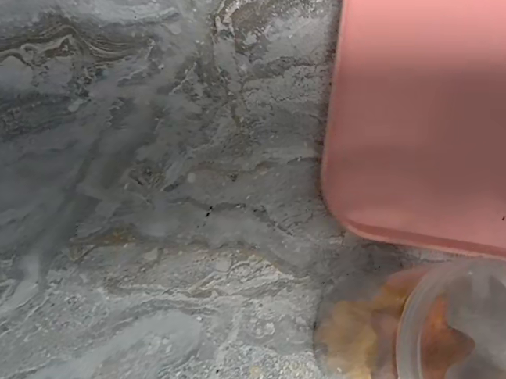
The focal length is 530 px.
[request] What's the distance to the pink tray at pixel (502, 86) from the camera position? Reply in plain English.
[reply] Maybe 346 millimetres.
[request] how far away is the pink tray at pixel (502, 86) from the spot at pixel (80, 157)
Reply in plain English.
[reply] Looks like 264 millimetres.
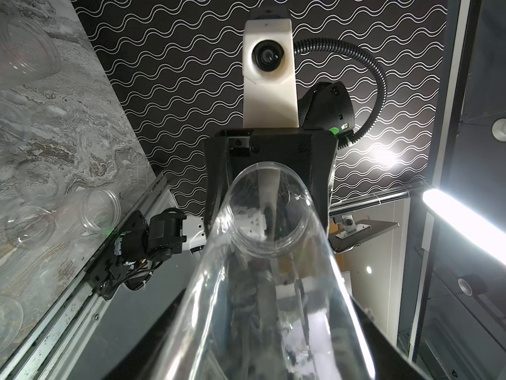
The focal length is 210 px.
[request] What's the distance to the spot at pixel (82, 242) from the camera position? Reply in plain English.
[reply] Approximately 420 millimetres.
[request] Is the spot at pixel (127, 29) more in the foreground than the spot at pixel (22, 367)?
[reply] Nope
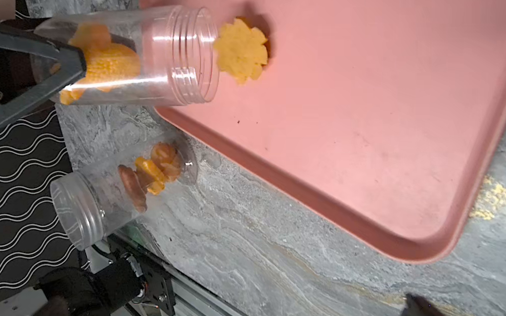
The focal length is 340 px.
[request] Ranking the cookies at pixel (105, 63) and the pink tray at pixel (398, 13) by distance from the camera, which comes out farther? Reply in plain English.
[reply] The cookies lies farther out.
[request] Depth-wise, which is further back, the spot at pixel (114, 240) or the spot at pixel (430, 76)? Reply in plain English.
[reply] The spot at pixel (114, 240) is further.
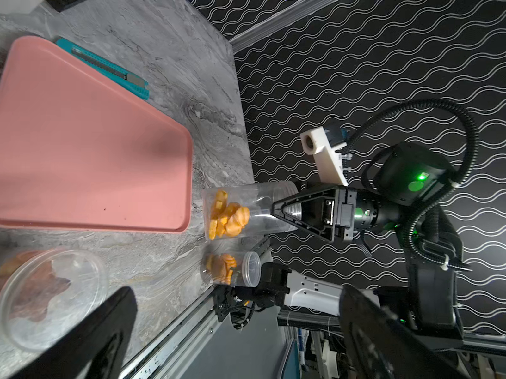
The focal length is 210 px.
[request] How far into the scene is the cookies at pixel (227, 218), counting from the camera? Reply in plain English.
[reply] About 261 millimetres from the camera.
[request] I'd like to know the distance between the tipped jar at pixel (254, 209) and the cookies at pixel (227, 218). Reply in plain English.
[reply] Best guess: 39 millimetres.
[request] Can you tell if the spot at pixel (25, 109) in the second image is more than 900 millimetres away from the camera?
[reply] Nope
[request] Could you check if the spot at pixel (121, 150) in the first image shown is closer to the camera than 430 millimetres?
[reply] Yep
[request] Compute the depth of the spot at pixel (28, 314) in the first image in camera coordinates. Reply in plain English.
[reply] It's about 282 millimetres away.
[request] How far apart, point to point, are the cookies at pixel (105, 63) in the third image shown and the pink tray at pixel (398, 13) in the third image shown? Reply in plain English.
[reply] I get 183 millimetres.
